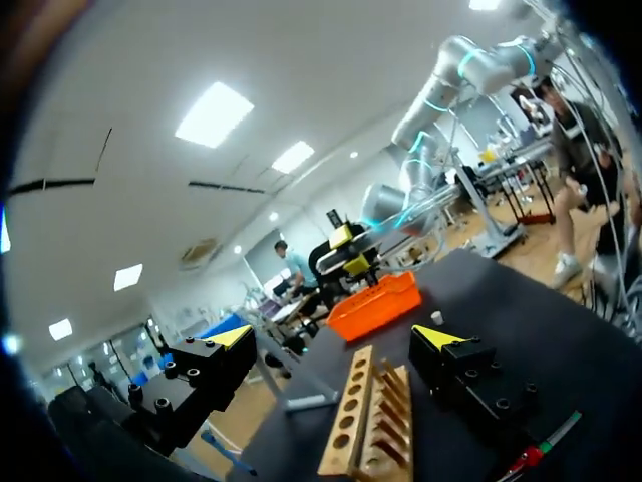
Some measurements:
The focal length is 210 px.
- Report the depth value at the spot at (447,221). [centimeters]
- About 446.0cm.
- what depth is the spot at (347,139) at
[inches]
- About 143.4in.
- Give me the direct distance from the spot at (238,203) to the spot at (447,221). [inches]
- About 176.7in.
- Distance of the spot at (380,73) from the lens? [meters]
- About 2.091m.
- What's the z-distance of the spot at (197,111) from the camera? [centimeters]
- About 121.7cm.
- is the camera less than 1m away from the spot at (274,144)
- No.
